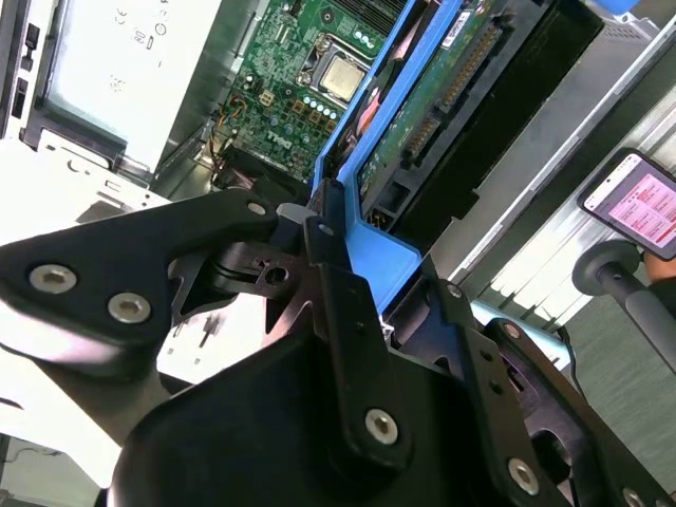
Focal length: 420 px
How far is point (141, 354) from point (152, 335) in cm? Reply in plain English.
~0.3 cm
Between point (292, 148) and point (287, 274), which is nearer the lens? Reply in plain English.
Point (287, 274) sits closer.
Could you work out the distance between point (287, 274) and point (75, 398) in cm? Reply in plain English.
Somewhere around 5.7 cm.
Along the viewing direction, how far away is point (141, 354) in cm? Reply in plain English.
Close to 6.5 cm.
